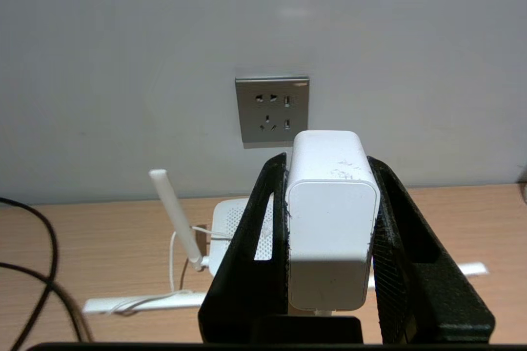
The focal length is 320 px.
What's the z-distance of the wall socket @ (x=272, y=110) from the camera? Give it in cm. ~37.4 centimetres
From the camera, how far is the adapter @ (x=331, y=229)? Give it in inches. ~3.6 inches
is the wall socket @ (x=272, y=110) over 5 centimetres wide Yes
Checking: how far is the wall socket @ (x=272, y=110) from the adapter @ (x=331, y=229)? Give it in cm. ~30.1 centimetres
